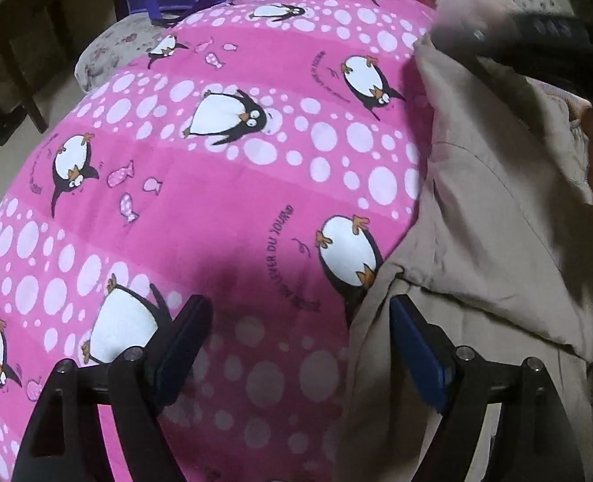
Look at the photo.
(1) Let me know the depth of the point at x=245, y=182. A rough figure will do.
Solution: about 14 cm
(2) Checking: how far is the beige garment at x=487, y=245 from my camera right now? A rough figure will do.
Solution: about 11 cm
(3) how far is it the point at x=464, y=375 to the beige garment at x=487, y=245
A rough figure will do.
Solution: about 7 cm
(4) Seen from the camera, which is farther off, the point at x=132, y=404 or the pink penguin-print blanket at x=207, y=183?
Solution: the pink penguin-print blanket at x=207, y=183
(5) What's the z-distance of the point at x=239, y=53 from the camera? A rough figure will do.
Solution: about 17 cm
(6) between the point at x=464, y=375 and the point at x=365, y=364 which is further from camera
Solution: the point at x=365, y=364
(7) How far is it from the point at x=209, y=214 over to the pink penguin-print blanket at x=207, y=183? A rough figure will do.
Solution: about 2 cm
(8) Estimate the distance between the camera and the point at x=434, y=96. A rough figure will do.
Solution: about 13 cm
